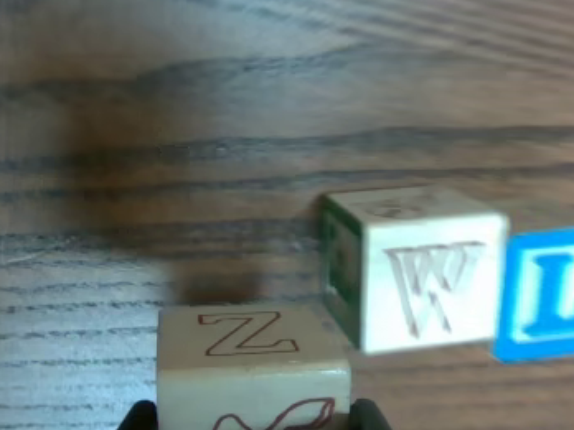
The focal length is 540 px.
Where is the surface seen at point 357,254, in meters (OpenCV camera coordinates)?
(0.014, 0.008, 0.108)

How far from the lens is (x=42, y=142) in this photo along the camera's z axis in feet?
0.374

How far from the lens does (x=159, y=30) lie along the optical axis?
4.51 inches

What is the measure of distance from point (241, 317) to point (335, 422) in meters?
0.027

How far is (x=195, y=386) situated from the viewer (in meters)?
0.078

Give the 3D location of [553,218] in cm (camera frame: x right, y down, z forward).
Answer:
(5.9, 0.1, 12.5)

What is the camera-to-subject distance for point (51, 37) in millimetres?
110

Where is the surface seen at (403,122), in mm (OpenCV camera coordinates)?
(27, -22, 132)

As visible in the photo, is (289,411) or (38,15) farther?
(38,15)

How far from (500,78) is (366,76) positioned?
34 millimetres

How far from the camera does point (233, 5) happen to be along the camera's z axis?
0.117 m

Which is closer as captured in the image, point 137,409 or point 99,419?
point 137,409

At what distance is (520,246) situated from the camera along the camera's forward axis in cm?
11.2

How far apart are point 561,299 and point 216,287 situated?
77 millimetres

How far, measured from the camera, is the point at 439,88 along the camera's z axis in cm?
13.3

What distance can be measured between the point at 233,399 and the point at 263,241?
56 mm

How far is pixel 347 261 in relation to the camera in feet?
0.378

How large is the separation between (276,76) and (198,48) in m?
0.018

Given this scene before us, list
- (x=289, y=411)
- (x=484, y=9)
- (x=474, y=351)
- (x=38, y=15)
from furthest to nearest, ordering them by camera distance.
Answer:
(x=474, y=351)
(x=484, y=9)
(x=38, y=15)
(x=289, y=411)

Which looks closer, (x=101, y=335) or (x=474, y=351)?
(x=101, y=335)

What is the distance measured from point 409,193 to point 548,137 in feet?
0.143

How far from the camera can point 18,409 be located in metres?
0.127

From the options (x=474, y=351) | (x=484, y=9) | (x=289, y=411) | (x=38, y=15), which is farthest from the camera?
(x=474, y=351)
